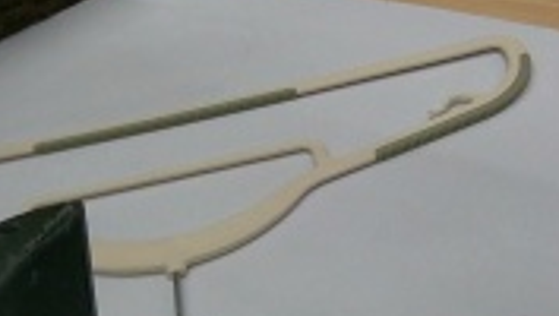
Between pixel column 96, row 14 and pixel column 74, row 90, the lens is nearest to pixel column 74, row 90.
The actual distance between pixel column 42, row 222 and pixel column 96, row 14 is close to 48.0 cm.
The real-world distance between pixel column 39, row 105 and pixel column 345, row 153 is approximately 20.3 cm.
